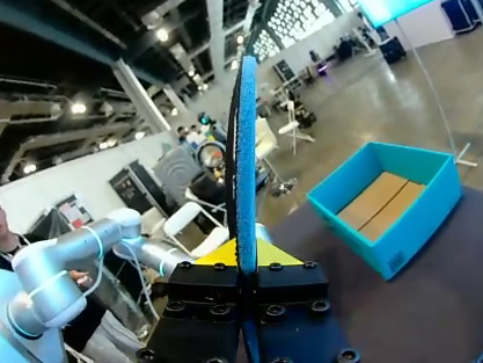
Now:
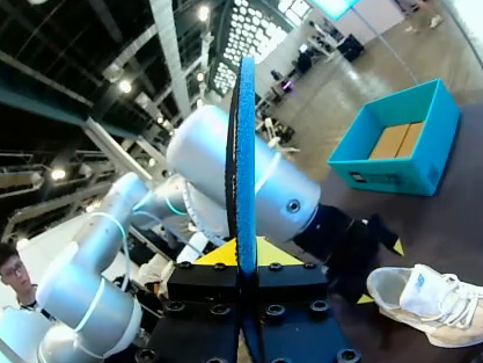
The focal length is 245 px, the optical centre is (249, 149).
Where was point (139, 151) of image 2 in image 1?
[164, 99]
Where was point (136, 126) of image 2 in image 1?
[165, 75]
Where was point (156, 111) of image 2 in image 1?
[189, 64]
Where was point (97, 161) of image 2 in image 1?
[120, 102]
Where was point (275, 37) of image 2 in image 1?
[322, 18]
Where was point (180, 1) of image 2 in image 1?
out of view
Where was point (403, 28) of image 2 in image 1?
[448, 47]
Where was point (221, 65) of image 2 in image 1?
[263, 32]
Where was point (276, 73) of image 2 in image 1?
[314, 54]
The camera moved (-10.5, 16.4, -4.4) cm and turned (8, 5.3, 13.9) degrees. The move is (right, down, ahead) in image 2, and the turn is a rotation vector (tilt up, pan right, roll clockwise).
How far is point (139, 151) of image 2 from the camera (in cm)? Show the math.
Same point in image 1: (164, 99)
Lens distortion: too large to triangulate
Estimated depth ≈ 733.2 cm
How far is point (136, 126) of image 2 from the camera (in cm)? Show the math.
Same point in image 1: (165, 75)
Lens distortion: too large to triangulate
Estimated depth ≈ 745.3 cm
